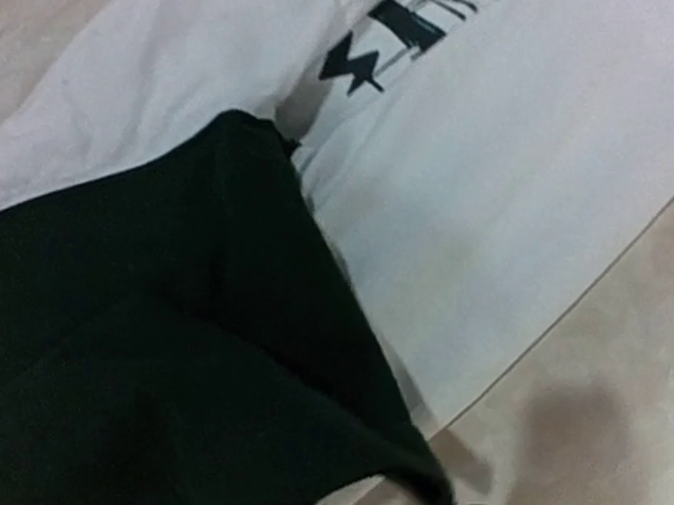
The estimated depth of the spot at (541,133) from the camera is 181 mm.
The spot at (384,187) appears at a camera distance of 184 mm.
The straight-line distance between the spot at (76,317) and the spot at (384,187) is 135 mm.
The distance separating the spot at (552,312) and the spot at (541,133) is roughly 67 mm.
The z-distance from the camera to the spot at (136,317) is 181 mm.
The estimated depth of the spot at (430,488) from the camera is 167 mm.
